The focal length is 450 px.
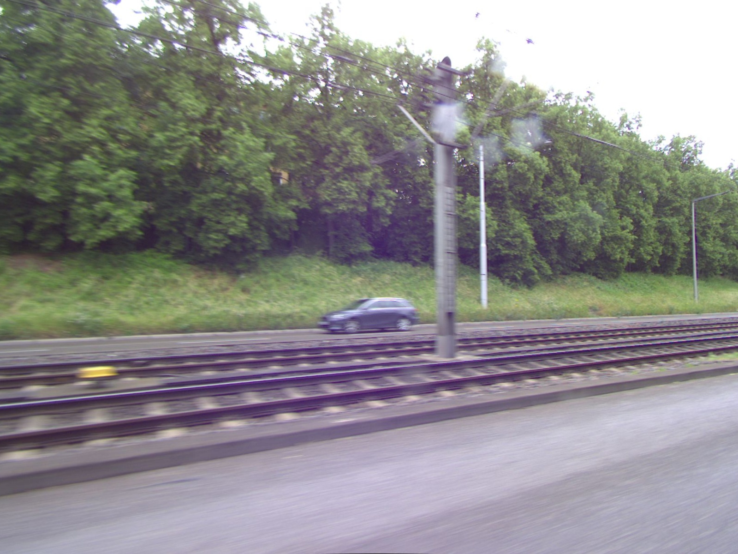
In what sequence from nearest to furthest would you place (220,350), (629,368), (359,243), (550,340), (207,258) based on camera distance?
(629,368) → (220,350) → (550,340) → (207,258) → (359,243)

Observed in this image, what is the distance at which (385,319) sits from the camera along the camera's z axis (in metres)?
19.6

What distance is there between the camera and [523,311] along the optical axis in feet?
96.5

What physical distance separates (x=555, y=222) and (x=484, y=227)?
9.90m

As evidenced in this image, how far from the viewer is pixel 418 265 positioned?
31133 millimetres

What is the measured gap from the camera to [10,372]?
835cm

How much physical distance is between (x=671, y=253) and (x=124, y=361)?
55.4 m

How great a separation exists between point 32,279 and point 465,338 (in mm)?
16656

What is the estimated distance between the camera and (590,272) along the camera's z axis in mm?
42708

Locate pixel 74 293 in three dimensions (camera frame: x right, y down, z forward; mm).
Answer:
(-11184, 622, 17516)

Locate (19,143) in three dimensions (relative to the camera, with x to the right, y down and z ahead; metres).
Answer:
(-14.00, -5.13, 18.62)

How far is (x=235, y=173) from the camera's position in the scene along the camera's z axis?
21.2m

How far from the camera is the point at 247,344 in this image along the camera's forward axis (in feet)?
38.7

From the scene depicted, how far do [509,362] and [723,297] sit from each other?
53.6 meters

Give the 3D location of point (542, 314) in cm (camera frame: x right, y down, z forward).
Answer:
(1157, 240, 2994)

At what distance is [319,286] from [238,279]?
4.31 metres

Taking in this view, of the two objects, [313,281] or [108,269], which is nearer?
[108,269]

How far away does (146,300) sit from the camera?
1885 cm

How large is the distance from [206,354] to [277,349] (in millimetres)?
1663

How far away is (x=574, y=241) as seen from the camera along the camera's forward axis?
1410 inches

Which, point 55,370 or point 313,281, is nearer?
point 55,370

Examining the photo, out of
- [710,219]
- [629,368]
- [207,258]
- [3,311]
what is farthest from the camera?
[710,219]

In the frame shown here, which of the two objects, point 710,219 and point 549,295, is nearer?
point 549,295
